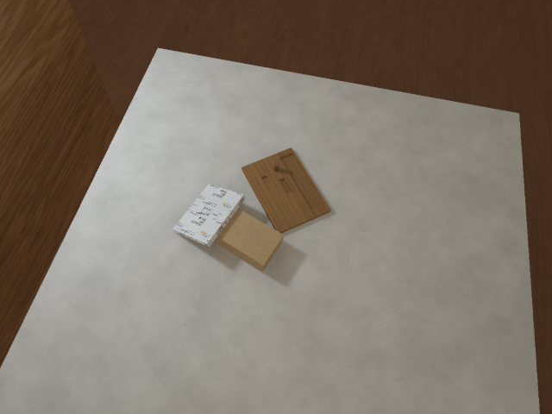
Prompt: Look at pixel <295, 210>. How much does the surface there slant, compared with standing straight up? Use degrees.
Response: Around 90°.

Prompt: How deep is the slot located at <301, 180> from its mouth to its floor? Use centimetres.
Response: Around 0.4 centimeters.

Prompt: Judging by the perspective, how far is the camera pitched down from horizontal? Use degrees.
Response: Around 62°.

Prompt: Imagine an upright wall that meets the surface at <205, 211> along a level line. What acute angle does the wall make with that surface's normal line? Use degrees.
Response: Around 26°.

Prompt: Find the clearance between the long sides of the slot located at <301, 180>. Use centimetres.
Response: Around 2.9 centimeters.

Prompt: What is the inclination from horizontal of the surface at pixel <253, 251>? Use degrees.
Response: Around 1°.

